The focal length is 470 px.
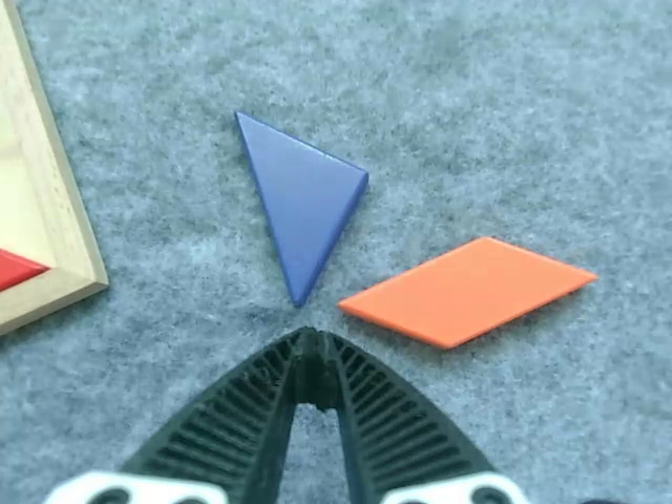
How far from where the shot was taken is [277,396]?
3.96 inches

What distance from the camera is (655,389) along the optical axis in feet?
0.45

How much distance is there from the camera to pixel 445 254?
13.8cm

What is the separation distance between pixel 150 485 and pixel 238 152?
0.11m

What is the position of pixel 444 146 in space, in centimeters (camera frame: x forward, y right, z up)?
(15.3, 3.1, 3.4)

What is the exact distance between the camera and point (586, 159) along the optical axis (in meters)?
0.15

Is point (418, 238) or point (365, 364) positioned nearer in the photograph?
point (365, 364)

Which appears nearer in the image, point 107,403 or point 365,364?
point 365,364

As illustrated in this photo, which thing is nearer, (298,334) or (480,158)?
(298,334)

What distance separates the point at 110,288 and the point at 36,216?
0.03m

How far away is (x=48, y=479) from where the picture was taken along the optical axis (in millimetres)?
135

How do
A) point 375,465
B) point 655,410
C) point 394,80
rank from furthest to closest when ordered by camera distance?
point 394,80
point 655,410
point 375,465

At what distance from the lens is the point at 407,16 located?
0.16 metres

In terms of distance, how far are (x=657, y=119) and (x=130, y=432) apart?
18.9cm

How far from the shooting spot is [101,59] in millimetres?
165

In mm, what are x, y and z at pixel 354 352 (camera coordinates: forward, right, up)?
(116, 1, -24)

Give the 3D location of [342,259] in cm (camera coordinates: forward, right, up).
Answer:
(14.6, -0.2, -0.2)

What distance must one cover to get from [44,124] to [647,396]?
0.669 feet

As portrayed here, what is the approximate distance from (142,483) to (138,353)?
0.246 ft

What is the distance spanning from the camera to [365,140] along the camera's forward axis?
0.507ft

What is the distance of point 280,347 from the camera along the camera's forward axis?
11.8cm

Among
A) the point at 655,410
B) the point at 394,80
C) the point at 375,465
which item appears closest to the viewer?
the point at 375,465

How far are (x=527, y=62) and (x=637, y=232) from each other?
0.215ft
